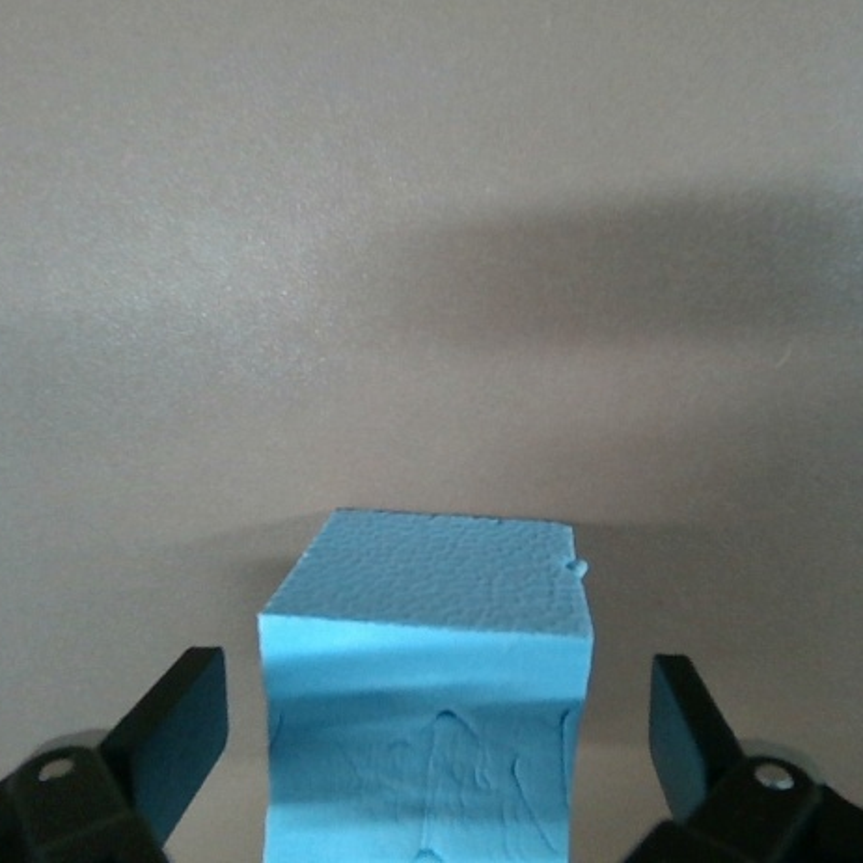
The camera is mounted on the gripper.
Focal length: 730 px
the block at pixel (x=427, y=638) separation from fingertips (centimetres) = 5.5
